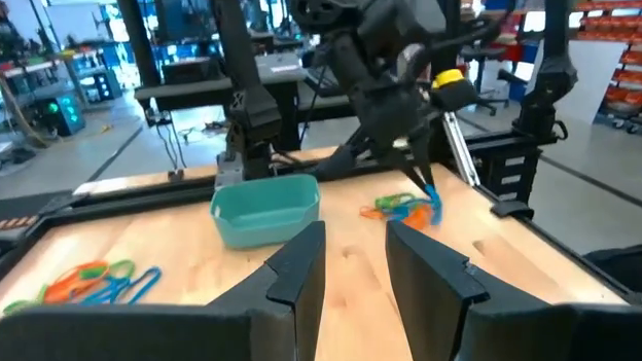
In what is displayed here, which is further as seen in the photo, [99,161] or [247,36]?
[99,161]

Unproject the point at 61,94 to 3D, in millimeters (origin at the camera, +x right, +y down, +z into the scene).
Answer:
(-3102, -1032, 4002)

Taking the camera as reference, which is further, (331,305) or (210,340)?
(331,305)

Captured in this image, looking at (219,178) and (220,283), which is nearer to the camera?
(220,283)

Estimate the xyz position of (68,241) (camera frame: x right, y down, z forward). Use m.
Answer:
(-0.397, 0.096, 0.525)

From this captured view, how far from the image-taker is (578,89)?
10.367ft

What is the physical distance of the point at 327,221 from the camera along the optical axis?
515 millimetres

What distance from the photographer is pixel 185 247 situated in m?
0.488

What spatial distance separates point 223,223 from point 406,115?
0.272m

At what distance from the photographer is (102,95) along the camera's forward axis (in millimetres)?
4759

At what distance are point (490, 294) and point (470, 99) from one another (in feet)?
1.119

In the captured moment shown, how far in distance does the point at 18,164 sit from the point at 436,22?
430.7cm

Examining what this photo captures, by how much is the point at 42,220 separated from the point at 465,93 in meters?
0.669

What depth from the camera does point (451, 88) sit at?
1.178 feet

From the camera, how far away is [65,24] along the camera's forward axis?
4.261 meters

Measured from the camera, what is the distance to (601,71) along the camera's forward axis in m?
2.952

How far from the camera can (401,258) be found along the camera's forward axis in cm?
9.3

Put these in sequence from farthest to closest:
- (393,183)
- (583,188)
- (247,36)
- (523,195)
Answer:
(583,188), (523,195), (393,183), (247,36)

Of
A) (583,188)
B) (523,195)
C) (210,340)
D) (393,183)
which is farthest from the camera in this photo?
(583,188)

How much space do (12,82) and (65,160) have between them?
3.948ft

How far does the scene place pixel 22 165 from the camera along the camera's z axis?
3.277 meters

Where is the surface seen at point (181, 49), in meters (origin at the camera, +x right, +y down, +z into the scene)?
(-0.372, -0.349, 0.894)

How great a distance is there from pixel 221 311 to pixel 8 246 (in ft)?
2.096
